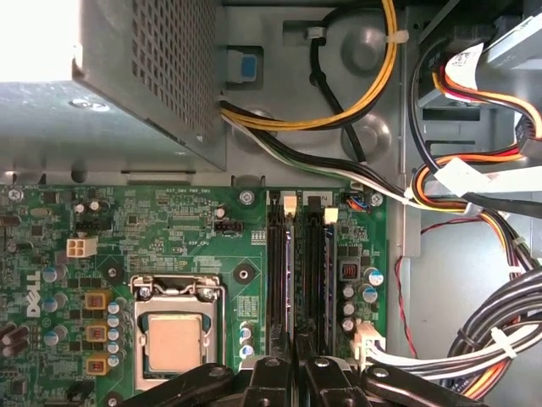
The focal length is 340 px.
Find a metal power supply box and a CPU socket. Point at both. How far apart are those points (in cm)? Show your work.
Metal power supply box: at (111, 94), depth ≈ 5.8 cm
CPU socket: at (174, 340), depth ≈ 18.5 cm
Gap in the image plane ≈ 9.6 cm
Depth gap = 18.5 - 5.8 = 12.7 cm
Distance = √(gap in the image plane² + depth gap²) = √(9.6² + 12.7²) = 15.9 cm
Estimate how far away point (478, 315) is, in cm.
14.5
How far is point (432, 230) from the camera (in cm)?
20.2
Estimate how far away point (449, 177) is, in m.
0.123
